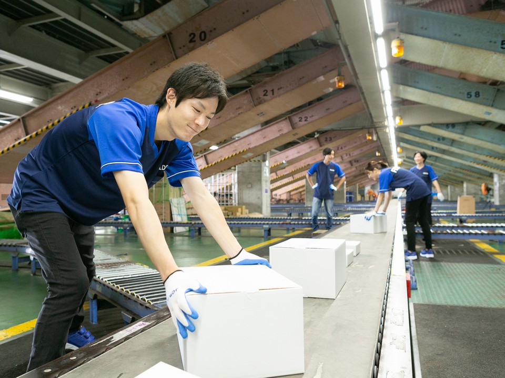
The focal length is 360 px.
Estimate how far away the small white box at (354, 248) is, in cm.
347.1
